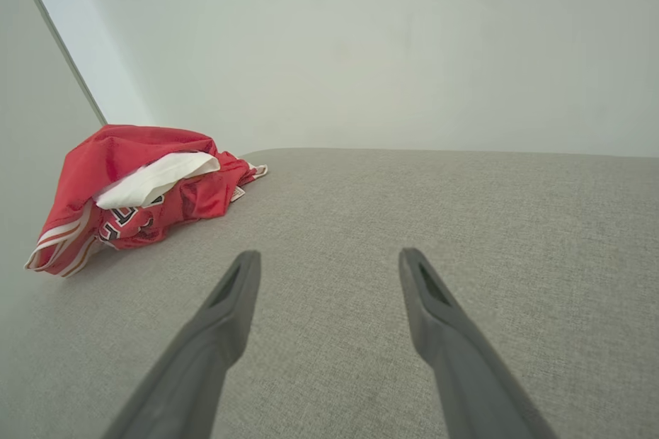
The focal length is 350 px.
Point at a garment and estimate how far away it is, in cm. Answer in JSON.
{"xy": [136, 187], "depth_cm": 34.0}
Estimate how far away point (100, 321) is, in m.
0.311
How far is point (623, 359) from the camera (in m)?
0.166
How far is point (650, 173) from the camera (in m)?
0.289
